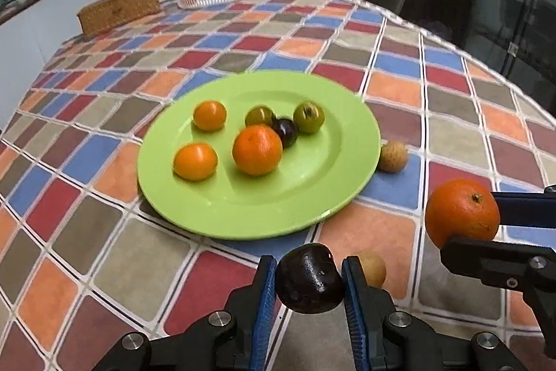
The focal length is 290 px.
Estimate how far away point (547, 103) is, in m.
0.944
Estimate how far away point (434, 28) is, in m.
1.969
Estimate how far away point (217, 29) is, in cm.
49.4
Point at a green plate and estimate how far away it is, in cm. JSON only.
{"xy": [329, 165], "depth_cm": 24.1}
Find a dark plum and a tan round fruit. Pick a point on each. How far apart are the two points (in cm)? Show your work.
Dark plum: pixel (308, 280), depth ~ 10.8 cm
Tan round fruit: pixel (393, 159), depth ~ 23.7 cm
Gap in the image plane ~ 9.2 cm
Depth gap = 23.7 - 10.8 = 12.9 cm
Straight-line distance = sqrt(gap in the image plane**2 + depth gap**2) = sqrt(9.2**2 + 12.9**2) = 15.8 cm
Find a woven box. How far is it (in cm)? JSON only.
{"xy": [136, 2], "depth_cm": 61.2}
